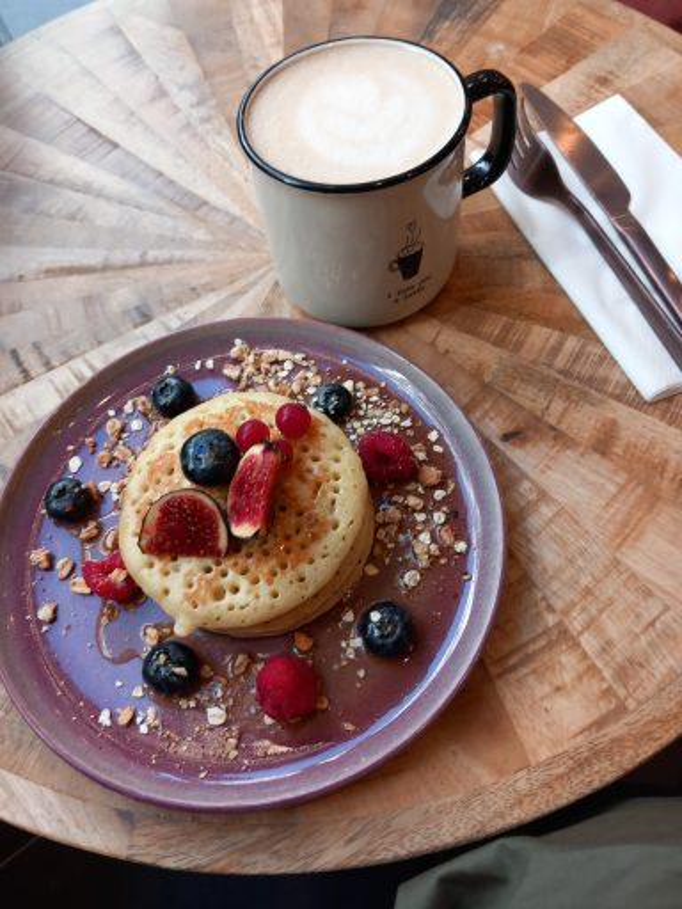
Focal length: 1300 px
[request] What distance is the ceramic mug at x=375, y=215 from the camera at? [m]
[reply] Estimated at 0.50 m.
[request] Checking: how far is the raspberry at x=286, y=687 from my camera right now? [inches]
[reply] About 18 in.
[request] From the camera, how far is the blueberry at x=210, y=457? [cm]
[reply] About 48 cm from the camera.
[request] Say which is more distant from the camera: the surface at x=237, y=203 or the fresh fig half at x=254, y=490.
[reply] Looks like the surface at x=237, y=203.
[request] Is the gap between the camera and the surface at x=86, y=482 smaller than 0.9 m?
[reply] Yes
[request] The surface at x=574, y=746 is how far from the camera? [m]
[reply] I'd say 0.46 m.
